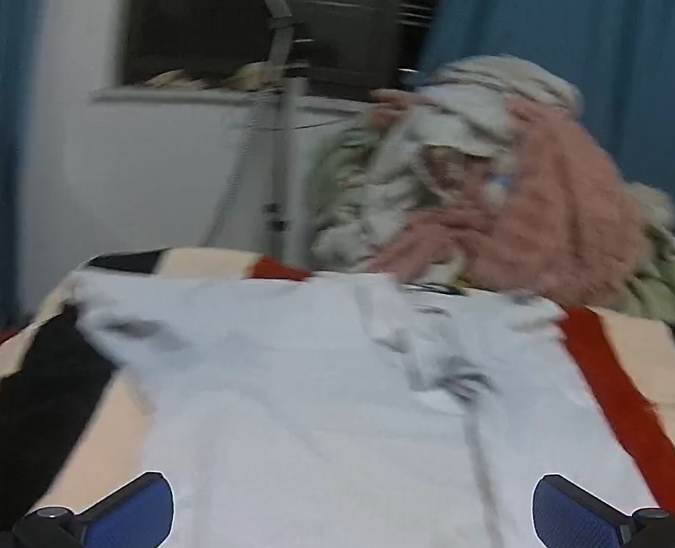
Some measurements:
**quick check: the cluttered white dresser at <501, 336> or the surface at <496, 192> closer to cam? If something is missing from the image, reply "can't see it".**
can't see it

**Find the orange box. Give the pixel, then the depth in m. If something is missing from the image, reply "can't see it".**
can't see it

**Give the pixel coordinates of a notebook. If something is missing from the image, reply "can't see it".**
can't see it

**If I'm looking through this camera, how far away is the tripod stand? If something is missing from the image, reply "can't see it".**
About 1.46 m.

